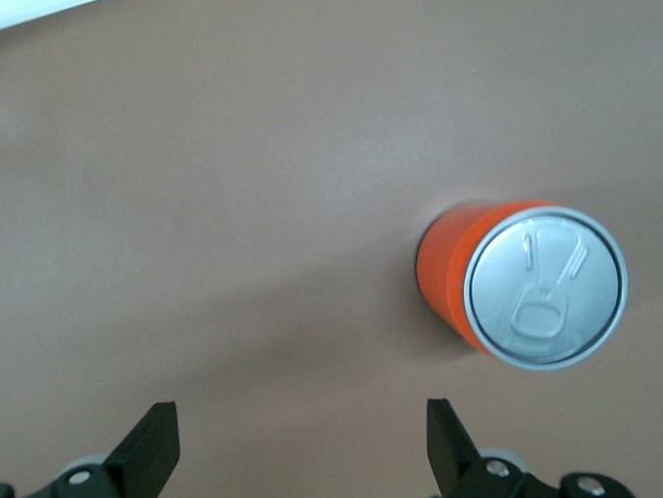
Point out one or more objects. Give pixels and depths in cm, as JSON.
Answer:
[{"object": "orange can", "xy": [524, 285], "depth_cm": 42.1}]

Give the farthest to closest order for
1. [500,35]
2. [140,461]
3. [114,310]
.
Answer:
[114,310] > [500,35] > [140,461]

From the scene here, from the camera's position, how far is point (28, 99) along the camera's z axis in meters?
0.608

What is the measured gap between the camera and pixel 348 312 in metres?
0.635

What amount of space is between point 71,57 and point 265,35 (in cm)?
28.0

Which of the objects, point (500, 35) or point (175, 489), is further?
point (175, 489)

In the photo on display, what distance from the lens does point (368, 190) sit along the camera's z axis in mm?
618

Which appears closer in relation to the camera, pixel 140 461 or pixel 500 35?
pixel 140 461

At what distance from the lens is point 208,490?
26.09 inches

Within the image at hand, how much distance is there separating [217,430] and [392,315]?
0.326 meters

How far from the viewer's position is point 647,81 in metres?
0.599

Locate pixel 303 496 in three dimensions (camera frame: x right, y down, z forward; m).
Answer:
(-0.044, 0.392, 0.663)

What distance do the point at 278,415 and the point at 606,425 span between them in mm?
508

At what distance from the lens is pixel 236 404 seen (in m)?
0.649

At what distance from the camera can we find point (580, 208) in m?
0.617

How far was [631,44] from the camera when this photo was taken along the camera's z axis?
1.952ft

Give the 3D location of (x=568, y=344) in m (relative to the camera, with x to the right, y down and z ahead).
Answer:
(0.241, 0.097, 0.428)

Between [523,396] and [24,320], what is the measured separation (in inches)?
30.39
